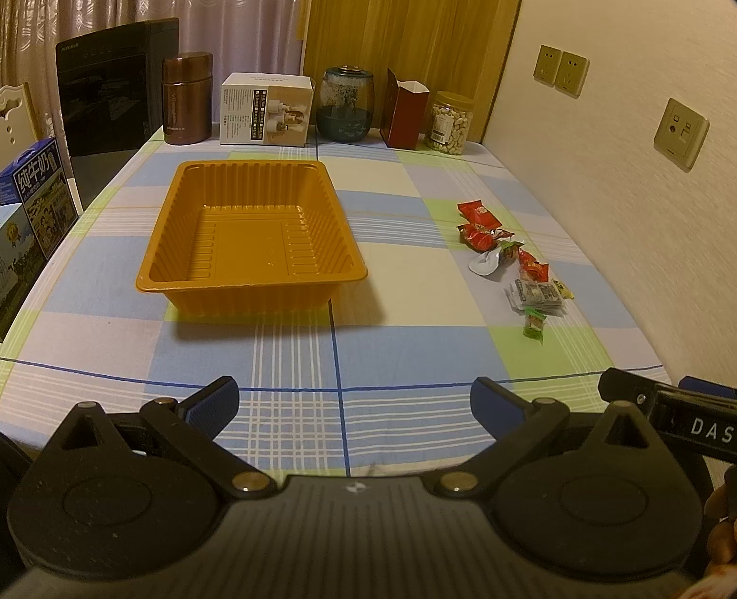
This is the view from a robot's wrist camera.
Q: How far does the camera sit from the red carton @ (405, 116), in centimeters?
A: 68.9 centimeters
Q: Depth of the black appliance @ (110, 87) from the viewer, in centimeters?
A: 63.1 centimeters
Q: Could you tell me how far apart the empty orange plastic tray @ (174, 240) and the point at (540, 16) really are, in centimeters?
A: 88.1 centimeters
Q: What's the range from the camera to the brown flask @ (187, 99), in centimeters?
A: 56.5 centimeters
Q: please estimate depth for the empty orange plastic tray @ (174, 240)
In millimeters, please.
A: 349 millimeters
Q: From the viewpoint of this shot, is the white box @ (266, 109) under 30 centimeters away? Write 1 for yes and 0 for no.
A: 0
